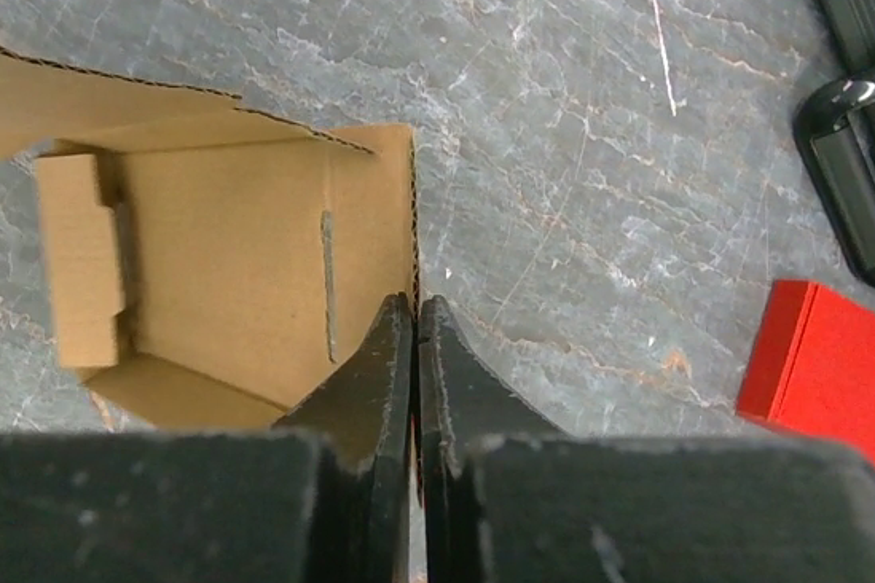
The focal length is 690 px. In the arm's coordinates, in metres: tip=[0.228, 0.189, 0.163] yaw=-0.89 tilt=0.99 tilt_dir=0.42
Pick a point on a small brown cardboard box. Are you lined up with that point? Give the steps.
Small brown cardboard box: at (231, 234)
Spot straight below the gripper: (287, 288)
Offset right in the image ≈ -0.033 m
Offset up in the image ≈ 0.019 m
Image right, in the arm's axes = (cos(yaw), sin(yaw)) = (cos(-0.89), sin(-0.89)) = (0.629, -0.777)
Image up, in the arm's axes = (-sin(yaw), cos(yaw)) = (0.777, 0.629)
Move = offset right × image right + offset up × image up = -0.033 × (0.629, -0.777) + 0.019 × (0.777, 0.629) = (-0.006, 0.038) m
New position = tip + move = (0.228, 0.189) + (-0.006, 0.038) = (0.222, 0.227) m
Length of the move = √((-0.006)² + 0.038²) = 0.038 m
Lined up (within 0.02 m)? 0.038 ≥ 0.02, so no
